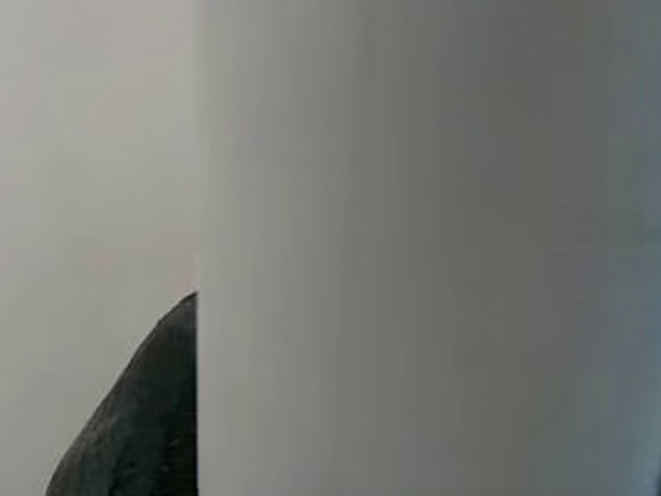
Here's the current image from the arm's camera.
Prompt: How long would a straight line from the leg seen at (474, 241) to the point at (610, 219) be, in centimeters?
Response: About 1.1 centimeters, straight-line.

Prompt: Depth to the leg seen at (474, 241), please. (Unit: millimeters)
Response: Somewhere near 55 millimeters.

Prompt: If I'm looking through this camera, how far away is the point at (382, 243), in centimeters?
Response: Approximately 5.4 centimeters.

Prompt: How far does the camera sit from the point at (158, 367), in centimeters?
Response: 7.3 centimeters or so.

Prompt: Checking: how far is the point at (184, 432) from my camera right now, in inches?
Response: I'd say 2.5 inches.

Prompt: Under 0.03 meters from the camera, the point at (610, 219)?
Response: no

